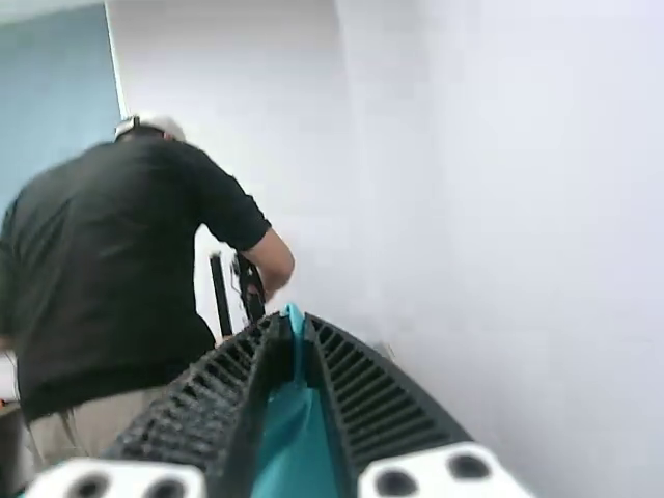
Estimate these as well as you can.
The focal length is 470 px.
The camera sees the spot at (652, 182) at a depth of 57.1 cm.
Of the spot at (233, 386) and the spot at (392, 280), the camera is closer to the spot at (233, 386).
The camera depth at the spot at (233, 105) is 145.9 cm.
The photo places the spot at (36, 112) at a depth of 162.8 cm.
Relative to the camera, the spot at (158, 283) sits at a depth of 70.1 cm.
